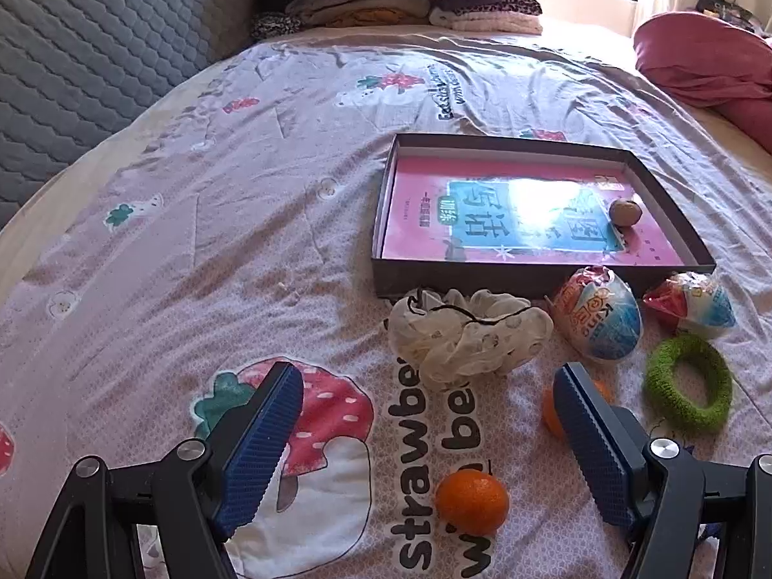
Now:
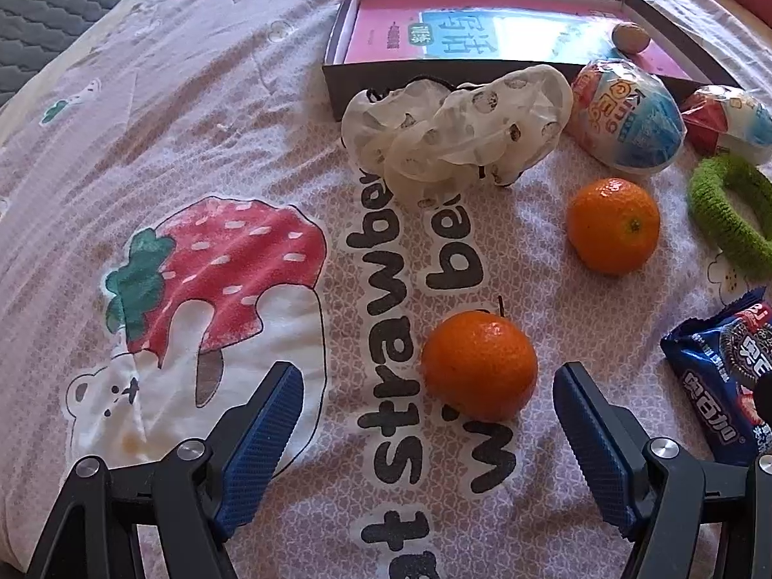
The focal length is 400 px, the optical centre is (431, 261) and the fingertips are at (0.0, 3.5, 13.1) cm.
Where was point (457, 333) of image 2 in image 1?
[459, 482]
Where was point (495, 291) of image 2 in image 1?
[488, 452]
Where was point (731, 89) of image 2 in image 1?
[696, 276]
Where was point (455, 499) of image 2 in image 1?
out of view
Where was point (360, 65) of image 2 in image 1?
[400, 260]
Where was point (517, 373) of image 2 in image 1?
[495, 509]
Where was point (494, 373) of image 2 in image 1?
[481, 508]
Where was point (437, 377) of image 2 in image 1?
[444, 505]
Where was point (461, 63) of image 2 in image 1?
[479, 267]
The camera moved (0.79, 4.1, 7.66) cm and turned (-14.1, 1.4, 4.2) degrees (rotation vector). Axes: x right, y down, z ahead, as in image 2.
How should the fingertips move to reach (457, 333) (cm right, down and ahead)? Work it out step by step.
In image 1: (459, 482)
Lens distortion: too large to triangulate
Depth ≈ 12.2 cm
Right of the camera = (x − centre x) × depth / focal length = (457 − 431) × 12.2 / 400 = 0.8 cm
Down from the camera = (y − centre y) × depth / focal length = (333 − 261) × 12.2 / 400 = 2.2 cm
Offset = (right, down, depth) − fingertips = (0.8, 2.2, 12.2) − (0.0, 3.5, 13.1) = (0.8, -1.3, -0.9) cm
Between the fingers? maybe
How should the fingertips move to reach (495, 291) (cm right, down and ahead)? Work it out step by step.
In image 1: (488, 452)
Lens distortion: too large to triangulate
Depth ≈ 15.6 cm
Right of the camera = (x − centre x) × depth / focal length = (495 − 431) × 15.6 / 400 = 2.5 cm
Down from the camera = (y − centre y) × depth / focal length = (291 − 261) × 15.6 / 400 = 1.2 cm
Offset = (right, down, depth) − fingertips = (2.5, 1.2, 15.6) − (0.0, 3.5, 13.1) = (2.5, -2.3, 2.5) cm
Between the fingers? no
